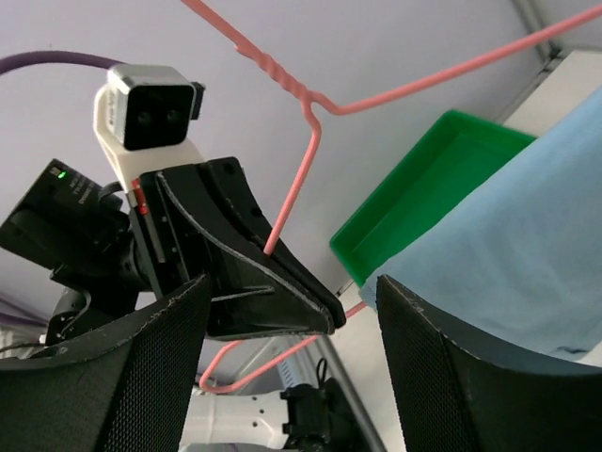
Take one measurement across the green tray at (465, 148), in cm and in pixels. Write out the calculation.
Physical size ≈ 37.2 cm
Edge pixels: (336, 256), (493, 123)
Apparent size = √((493 - 336)² + (256 - 123)²) = 206 px
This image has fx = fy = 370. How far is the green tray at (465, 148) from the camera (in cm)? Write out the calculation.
Distance from the camera = focal length · physical size / apparent size = 370 · 37.2 / 206 = 66.8 cm
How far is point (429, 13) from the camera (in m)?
0.631
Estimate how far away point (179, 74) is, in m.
0.211
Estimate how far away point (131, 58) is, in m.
0.534
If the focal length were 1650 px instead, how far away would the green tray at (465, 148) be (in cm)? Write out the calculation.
Distance from the camera = focal length · physical size / apparent size = 1650 · 37.2 / 206 = 298.0 cm
